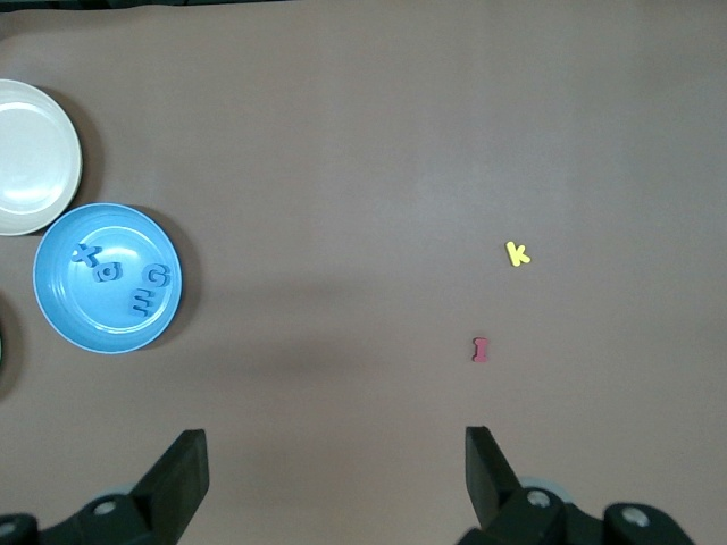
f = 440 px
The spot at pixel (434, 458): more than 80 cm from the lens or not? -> No.
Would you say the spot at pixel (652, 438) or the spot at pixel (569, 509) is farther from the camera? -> The spot at pixel (652, 438).
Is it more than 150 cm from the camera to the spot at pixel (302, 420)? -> No.
